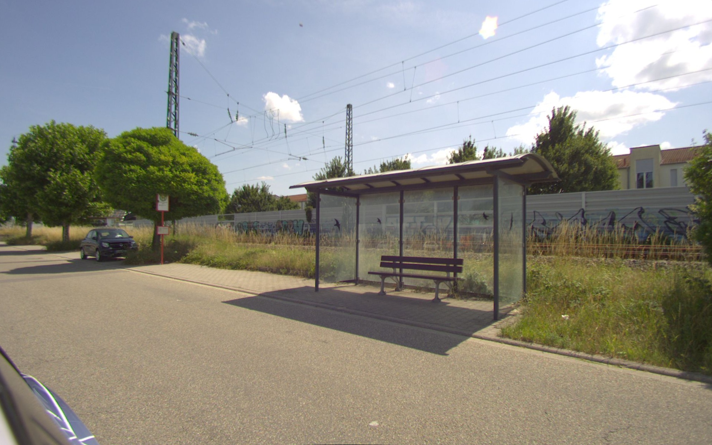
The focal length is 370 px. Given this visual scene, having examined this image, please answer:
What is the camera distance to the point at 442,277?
696 cm

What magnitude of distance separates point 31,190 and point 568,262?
33429 millimetres

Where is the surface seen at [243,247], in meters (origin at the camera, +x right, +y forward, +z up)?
(-4.91, 16.97, -1.18)

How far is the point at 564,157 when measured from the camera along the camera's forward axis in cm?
2417

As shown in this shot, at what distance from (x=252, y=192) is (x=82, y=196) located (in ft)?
99.3

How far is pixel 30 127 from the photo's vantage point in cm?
2670

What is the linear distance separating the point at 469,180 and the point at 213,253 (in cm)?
1189

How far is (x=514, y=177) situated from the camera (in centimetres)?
688

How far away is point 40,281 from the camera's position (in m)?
11.6

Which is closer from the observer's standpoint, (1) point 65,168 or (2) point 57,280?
(2) point 57,280

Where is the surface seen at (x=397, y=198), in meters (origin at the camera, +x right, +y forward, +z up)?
(1.10, 8.62, 0.52)

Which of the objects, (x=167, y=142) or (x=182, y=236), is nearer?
(x=167, y=142)

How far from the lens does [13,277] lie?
12.4 meters

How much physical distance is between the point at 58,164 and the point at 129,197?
15.5 m

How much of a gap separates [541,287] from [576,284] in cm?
100

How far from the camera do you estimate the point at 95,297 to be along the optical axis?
326 inches

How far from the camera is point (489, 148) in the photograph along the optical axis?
2965cm

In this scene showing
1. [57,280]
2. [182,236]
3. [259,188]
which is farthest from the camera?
[259,188]

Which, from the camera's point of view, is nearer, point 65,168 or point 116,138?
point 116,138

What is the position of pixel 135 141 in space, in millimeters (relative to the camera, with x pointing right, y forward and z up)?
(-8917, 15345, 3235)

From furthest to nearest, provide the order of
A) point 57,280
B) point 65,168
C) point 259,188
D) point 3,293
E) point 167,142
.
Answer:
point 259,188 → point 65,168 → point 167,142 → point 57,280 → point 3,293

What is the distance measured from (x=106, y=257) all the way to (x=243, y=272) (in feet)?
29.2

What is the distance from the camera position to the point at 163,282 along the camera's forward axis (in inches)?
420
